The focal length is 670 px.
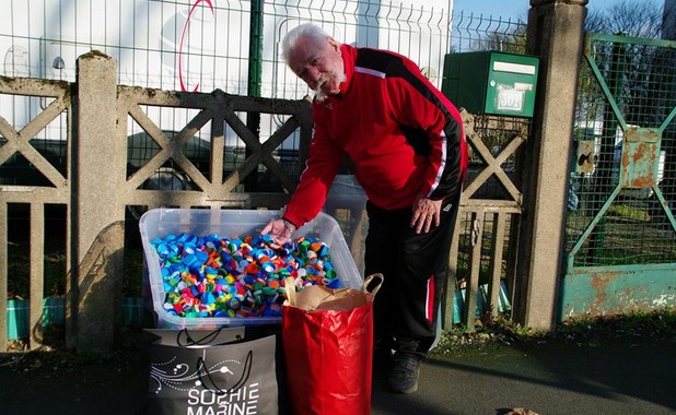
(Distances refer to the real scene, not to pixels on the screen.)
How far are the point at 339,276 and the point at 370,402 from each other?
0.74 m

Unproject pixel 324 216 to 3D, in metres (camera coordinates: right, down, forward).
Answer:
(-0.08, 0.06, 4.14)

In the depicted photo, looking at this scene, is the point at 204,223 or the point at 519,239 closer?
the point at 204,223

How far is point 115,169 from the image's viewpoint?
4.05 metres

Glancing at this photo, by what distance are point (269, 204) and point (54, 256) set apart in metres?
3.37

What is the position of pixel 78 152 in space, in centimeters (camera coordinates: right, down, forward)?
(-153, -33, 395)

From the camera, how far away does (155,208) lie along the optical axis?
4.22 m

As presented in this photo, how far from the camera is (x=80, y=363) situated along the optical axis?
4.07 m

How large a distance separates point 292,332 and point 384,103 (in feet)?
4.21

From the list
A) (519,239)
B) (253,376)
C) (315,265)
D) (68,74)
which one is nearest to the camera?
(253,376)

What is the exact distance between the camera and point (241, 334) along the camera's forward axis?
319 centimetres

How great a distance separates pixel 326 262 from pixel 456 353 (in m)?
1.31

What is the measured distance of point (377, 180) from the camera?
3.82m

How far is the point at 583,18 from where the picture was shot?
4.83 m

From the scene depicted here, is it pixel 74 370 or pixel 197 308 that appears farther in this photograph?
pixel 74 370

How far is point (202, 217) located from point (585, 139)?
2999 mm

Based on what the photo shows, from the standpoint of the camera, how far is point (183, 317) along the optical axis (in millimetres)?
3221

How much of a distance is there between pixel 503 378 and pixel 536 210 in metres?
1.32

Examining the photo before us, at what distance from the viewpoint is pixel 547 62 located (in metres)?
4.80

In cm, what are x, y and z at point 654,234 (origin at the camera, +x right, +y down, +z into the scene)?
(269, 23, 566)

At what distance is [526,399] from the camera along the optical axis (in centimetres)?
398

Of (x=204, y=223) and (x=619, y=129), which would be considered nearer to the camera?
(x=204, y=223)

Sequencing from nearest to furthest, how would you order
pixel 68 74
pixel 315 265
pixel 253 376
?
1. pixel 253 376
2. pixel 315 265
3. pixel 68 74
